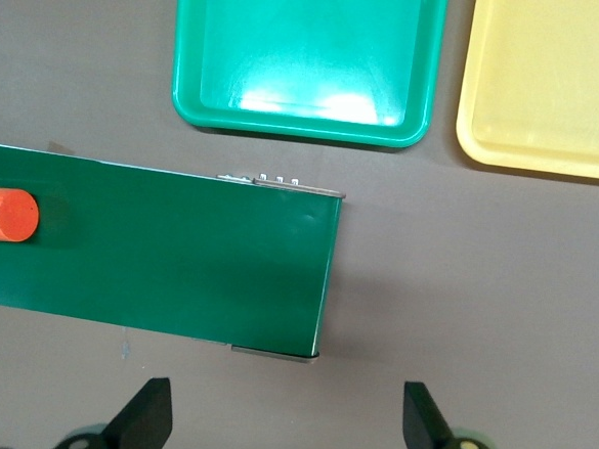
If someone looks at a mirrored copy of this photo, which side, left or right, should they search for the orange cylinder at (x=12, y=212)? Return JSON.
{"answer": "right"}
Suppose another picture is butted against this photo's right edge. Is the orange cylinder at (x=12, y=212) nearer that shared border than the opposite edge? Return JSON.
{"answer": "no"}
